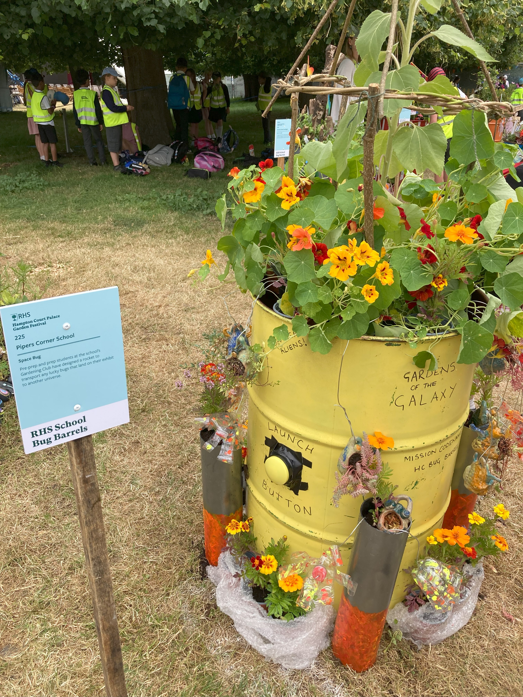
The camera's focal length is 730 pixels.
From this vantage point, how far off is the wooden stake @ <369, 164>? In metres, please.
Maybe 1.53 m.

depth of the yellow oil drum @ <326, 433>
In metres, please.
I'd estimate 1.86 m.

the depth at the bubble wrap @ <266, 627>? In metres, please.
The bubble wrap @ <266, 627> sits about 2.06 m away.

How far away from the viewer does the surface at <348, 310> sit? In metres, please.
It's roughly 1.67 m from the lens.

